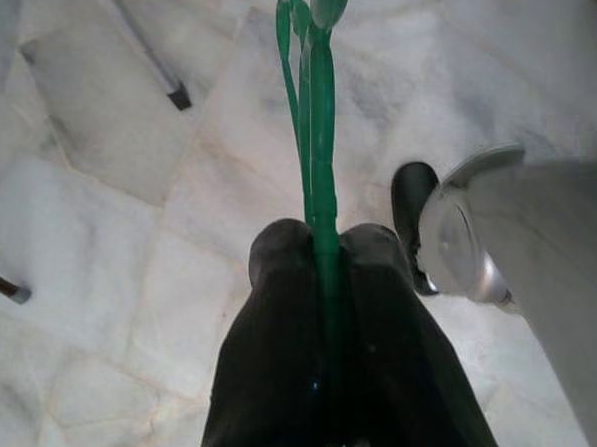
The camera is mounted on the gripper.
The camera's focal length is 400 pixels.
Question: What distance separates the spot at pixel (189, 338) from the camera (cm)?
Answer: 63.3

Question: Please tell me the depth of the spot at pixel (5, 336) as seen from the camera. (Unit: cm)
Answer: 66.9

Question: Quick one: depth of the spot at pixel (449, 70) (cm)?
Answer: 55.8

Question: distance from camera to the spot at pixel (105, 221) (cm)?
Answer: 62.4

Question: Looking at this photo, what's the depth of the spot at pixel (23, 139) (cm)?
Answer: 61.9

